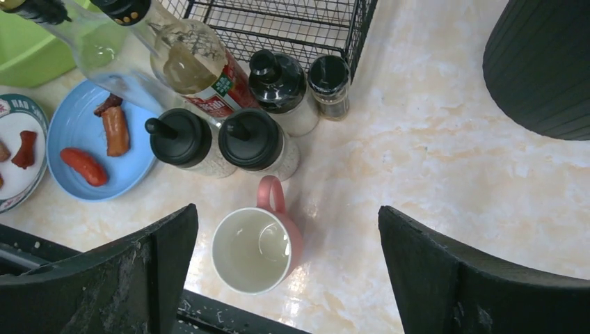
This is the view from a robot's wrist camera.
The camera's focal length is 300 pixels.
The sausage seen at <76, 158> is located 432 millimeters from the end effector's fingertips.
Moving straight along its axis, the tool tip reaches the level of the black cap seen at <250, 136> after 134 millimeters.
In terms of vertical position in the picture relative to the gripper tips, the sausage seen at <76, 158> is further up.
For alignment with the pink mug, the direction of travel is left.
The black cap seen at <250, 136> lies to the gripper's left.
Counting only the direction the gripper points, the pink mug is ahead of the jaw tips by 97 millimeters.
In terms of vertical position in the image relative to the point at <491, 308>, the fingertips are further up.
